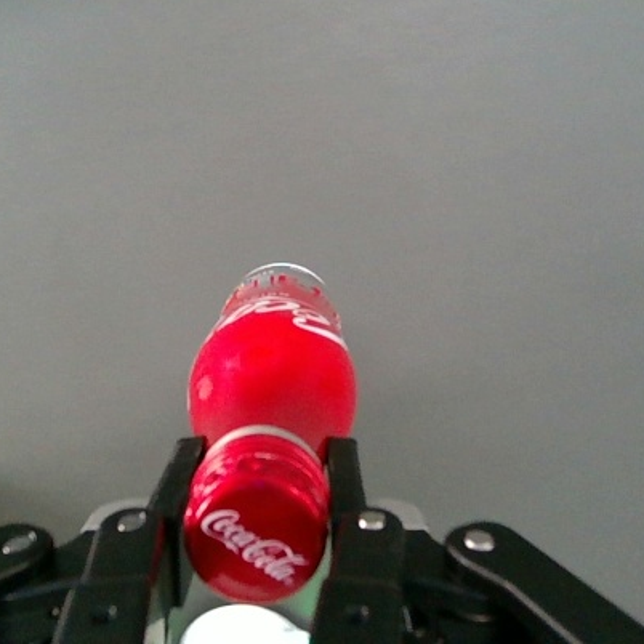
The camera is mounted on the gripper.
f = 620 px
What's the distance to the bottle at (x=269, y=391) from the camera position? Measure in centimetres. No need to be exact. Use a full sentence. The bottle at (x=269, y=391) has a depth from the camera of 15 centimetres.
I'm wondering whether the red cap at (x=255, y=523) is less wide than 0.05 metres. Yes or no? yes
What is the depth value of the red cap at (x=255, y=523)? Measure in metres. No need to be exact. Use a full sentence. Looking through the camera, the red cap at (x=255, y=523) is about 0.11 metres away.
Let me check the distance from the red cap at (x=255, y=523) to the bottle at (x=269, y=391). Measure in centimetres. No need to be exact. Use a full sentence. As the crow flies, the red cap at (x=255, y=523) to the bottle at (x=269, y=391) is 5 centimetres.
